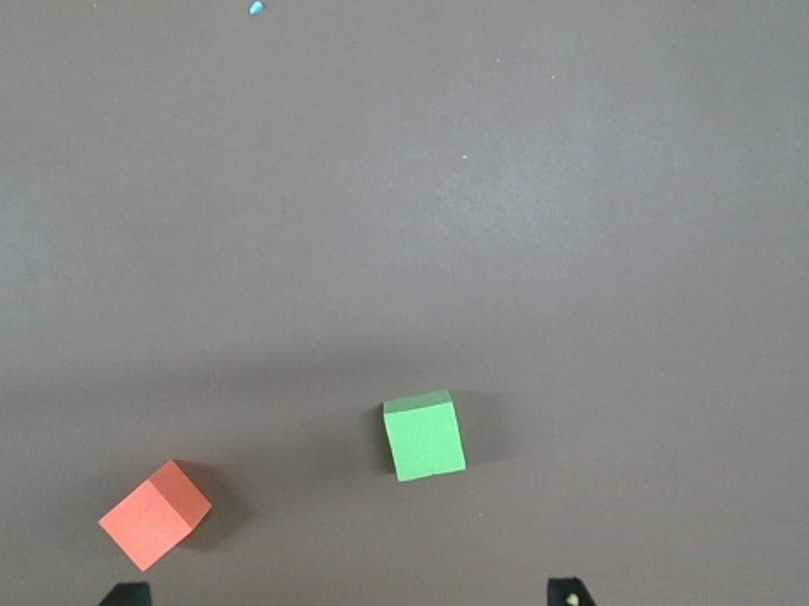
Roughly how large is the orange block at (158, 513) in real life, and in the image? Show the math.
Physical span ≈ 7.9 cm
Endpoints: (121, 546), (193, 484)
Span in pixels = √((193 - 121)² + (546 - 484)²) = 95 px
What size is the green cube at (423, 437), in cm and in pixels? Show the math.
Physical span ≈ 6.9 cm
Endpoints: (415, 395), (431, 474)
Span in pixels = √((431 - 415)² + (474 - 395)²) = 81 px
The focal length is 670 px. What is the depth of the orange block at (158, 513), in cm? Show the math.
Distance = focal length · physical span / span in pixels = 670 · 7.9 / 95 = 55.7 cm
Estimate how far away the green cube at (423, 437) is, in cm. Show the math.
Distance = focal length · physical span / span in pixels = 670 · 6.9 / 81 = 57.1 cm
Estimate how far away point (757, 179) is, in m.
0.588
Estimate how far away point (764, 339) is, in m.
0.606
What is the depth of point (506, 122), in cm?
58.7
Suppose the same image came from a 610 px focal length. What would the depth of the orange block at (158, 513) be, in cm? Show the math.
Distance = focal length · physical span / span in pixels = 610 · 7.9 / 95 = 50.7 cm
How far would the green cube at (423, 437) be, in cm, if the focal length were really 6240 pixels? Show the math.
Distance = focal length · physical span / span in pixels = 6240 · 6.9 / 81 = 531.6 cm
